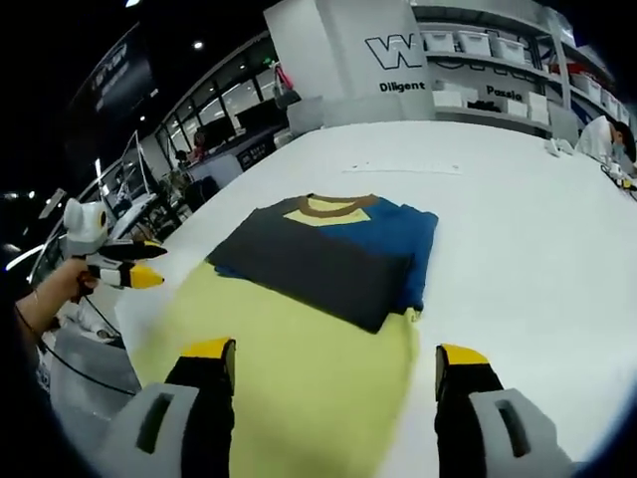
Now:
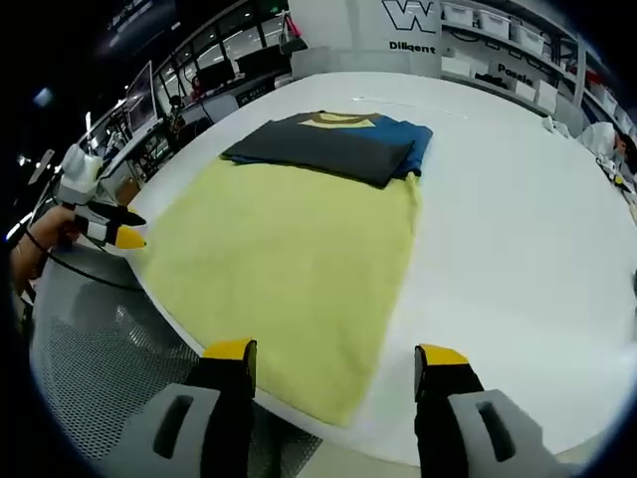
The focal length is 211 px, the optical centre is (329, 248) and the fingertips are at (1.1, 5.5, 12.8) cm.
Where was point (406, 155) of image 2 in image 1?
[405, 277]
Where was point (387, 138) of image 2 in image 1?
[383, 245]
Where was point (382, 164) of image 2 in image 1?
[376, 297]
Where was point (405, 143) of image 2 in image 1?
[404, 255]
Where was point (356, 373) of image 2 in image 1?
out of view
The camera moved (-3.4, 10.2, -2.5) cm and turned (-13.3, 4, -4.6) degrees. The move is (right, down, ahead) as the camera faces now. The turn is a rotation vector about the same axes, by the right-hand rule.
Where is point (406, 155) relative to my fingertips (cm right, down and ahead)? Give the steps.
Same point in image 1: (405, 277)
Lens distortion: too large to triangulate
Depth by eye: about 23.1 cm
Right of the camera: about 9.6 cm
Down from the camera: about -11.6 cm
From the fingertips = (right, down, depth) - fingertips = (9.6, -11.6, 23.1) - (1.1, 5.5, 12.8) = (8.5, -17.1, 10.3) cm
Between the fingers? no
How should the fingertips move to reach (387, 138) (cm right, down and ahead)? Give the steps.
Same point in image 1: (383, 245)
Lens distortion: too large to triangulate
Depth by eye: about 26.8 cm
Right of the camera: about 8.5 cm
Down from the camera: about -16.0 cm
From the fingertips = (right, down, depth) - fingertips = (8.5, -16.0, 26.8) - (1.1, 5.5, 12.8) = (7.4, -21.5, 14.0) cm
Between the fingers? no
